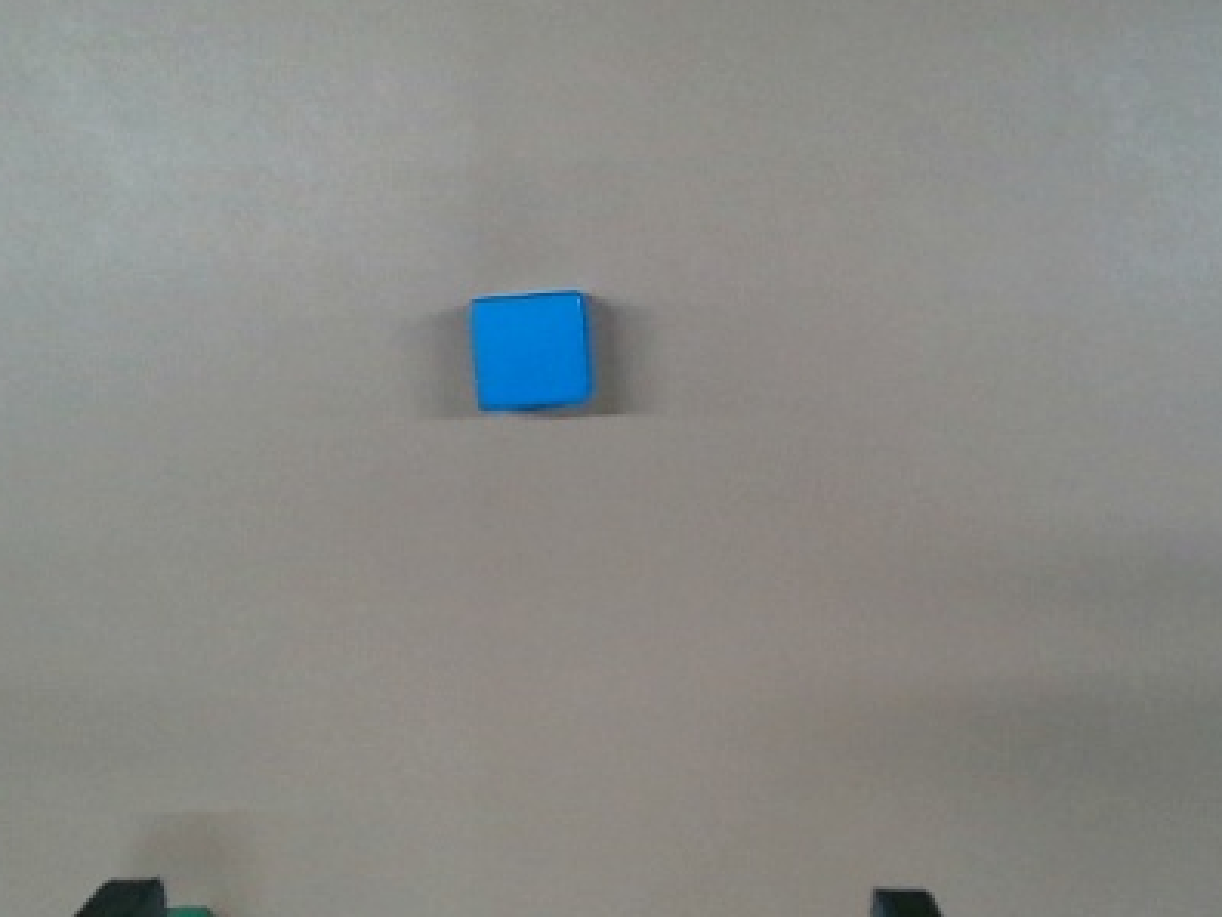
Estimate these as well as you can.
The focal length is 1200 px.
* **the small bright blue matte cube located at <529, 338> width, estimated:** 5.0 centimeters
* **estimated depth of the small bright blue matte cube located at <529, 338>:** 52.4 centimeters
